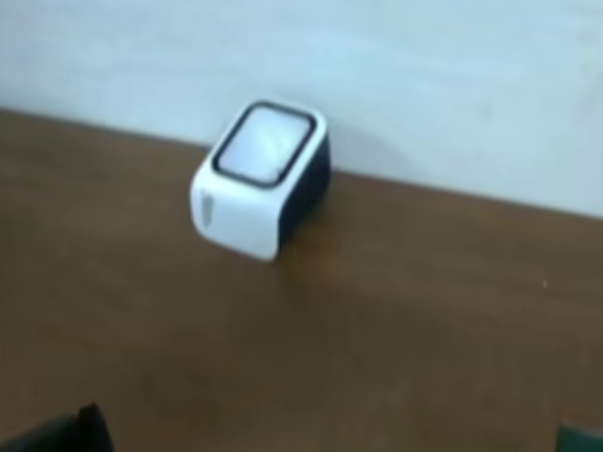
farther from lens, the scanner at column 259, row 177 or point column 89, row 13	Point column 89, row 13.
distance camera to point column 482, row 423	48 cm.
point column 587, row 268 to the scanner at column 259, row 177 dist	30 cm.
